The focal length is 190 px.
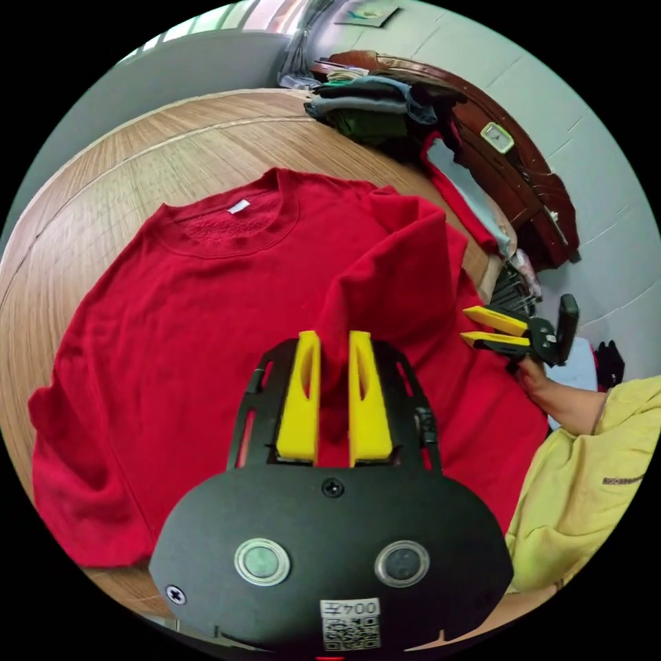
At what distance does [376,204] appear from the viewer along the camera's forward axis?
27.8 cm

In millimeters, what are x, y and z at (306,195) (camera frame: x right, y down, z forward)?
(-45, -230, 265)

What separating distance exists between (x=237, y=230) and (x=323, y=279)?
132mm

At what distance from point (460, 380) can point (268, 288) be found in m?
0.314

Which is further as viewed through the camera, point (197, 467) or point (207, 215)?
point (207, 215)

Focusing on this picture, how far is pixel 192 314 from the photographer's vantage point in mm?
163

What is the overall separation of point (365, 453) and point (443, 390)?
24.1 centimetres

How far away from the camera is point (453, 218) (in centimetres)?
47.9

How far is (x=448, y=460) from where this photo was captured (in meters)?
0.246

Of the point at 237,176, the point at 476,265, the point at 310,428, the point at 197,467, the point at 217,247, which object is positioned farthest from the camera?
the point at 476,265

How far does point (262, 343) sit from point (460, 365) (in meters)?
0.294

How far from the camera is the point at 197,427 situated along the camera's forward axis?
14.0 cm

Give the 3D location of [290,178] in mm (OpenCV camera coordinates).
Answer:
(-71, -259, 252)

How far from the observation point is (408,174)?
1.588ft

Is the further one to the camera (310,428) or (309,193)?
(309,193)

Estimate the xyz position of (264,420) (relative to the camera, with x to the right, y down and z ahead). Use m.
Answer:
(-0.027, 0.033, 0.069)

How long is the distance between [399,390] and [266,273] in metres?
0.189

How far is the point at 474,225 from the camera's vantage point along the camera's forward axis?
1.555 feet

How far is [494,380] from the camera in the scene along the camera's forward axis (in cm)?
29.6

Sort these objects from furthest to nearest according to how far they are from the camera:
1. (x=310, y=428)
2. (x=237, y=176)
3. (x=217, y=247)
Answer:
(x=237, y=176)
(x=217, y=247)
(x=310, y=428)

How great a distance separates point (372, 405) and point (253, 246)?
0.222 m

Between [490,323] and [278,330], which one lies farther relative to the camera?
[490,323]

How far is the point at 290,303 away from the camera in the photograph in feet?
0.684
